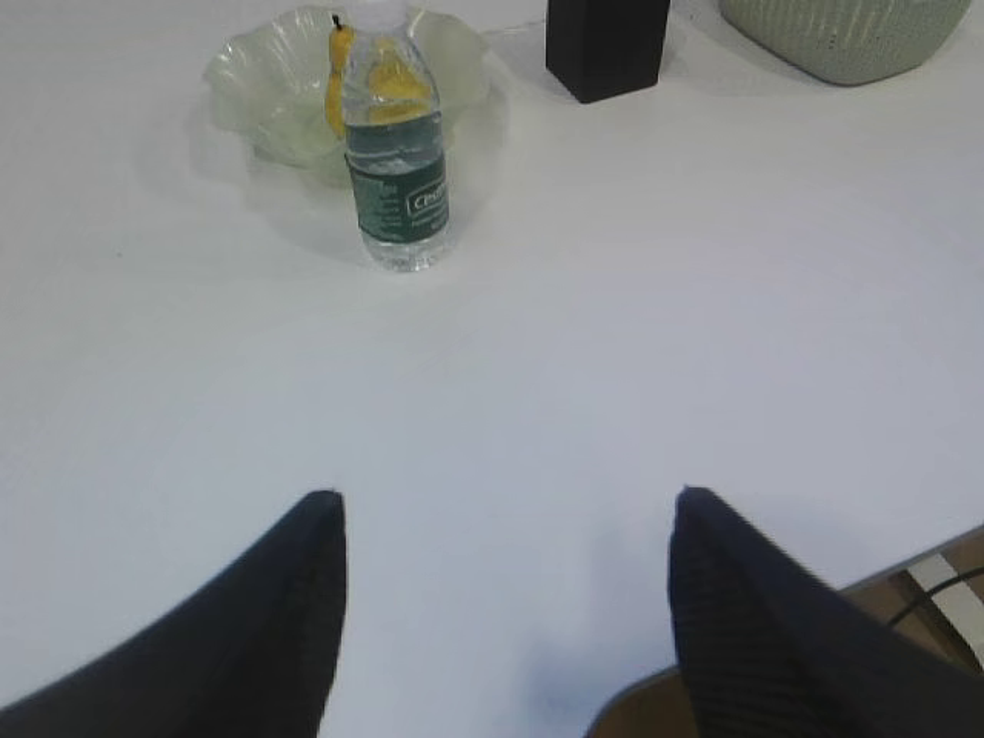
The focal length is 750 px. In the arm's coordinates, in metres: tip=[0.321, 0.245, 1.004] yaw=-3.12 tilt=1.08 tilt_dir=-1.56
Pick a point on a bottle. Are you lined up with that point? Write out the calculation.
Bottle: pixel (391, 103)
Where the gripper would land if lowered vertically: below the picture
Offset right in the picture ≈ -0.060 m
Offset up in the picture ≈ 0.319 m
Picture right, in the arm's axes = (cos(yaw), sin(yaw)) = (cos(-3.12), sin(-3.12)) = (-1.000, -0.022)
Picture up, in the arm's axes = (-sin(yaw), cos(yaw)) = (0.022, -1.000)
Move = offset right * picture right + offset up * picture up = -0.060 * (-1.000, -0.022) + 0.319 * (0.022, -1.000) = (0.067, -0.318) m
New position = tip + move = (0.321, 0.245) + (0.067, -0.318) = (0.388, -0.073) m
Length of the move = sqrt(0.067^2 + (-0.318)^2) = 0.325 m
Lined up (within 0.02 m)? 0.325 >= 0.02, so no
